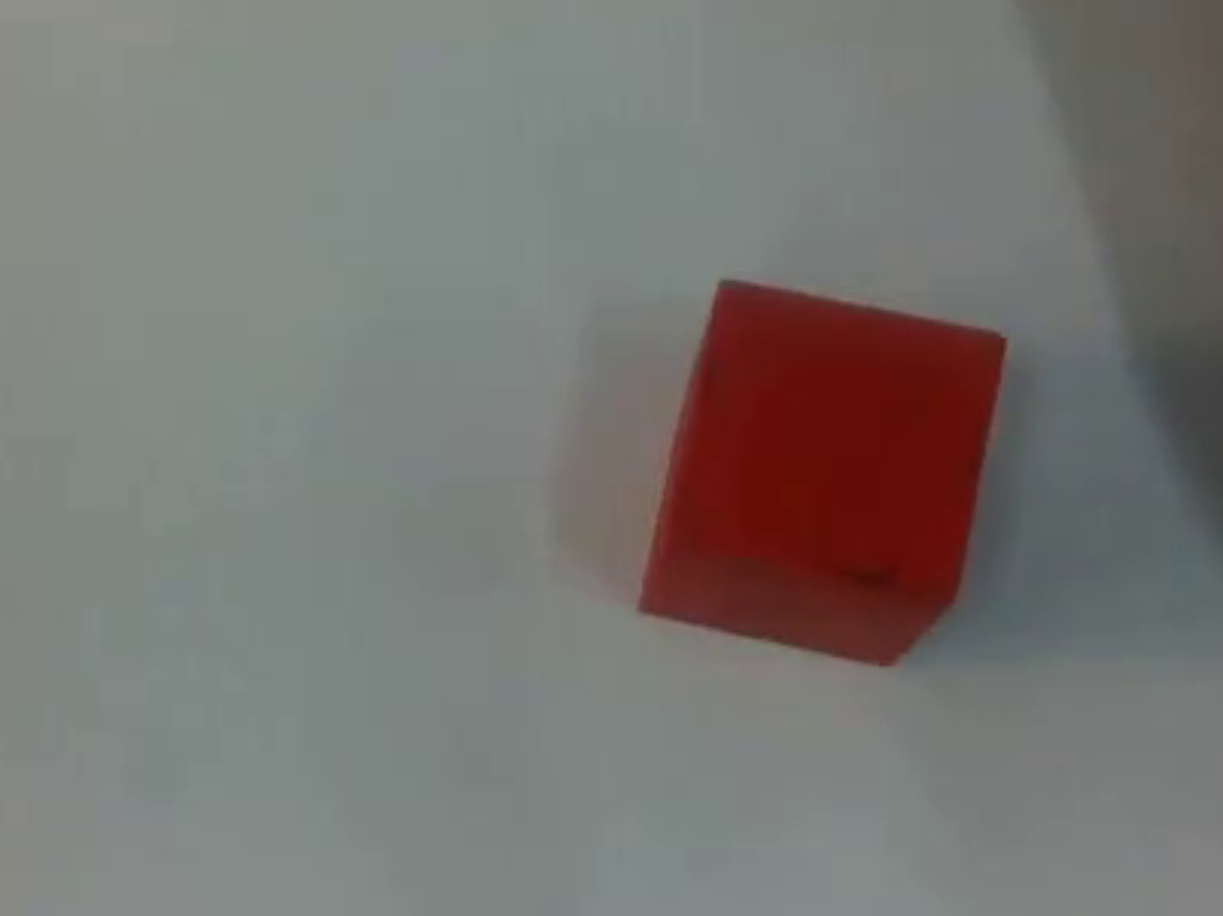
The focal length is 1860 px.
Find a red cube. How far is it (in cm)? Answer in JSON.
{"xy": [825, 470], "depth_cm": 31.2}
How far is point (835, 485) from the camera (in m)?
0.312
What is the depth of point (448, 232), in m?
0.376
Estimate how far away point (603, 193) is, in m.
0.377
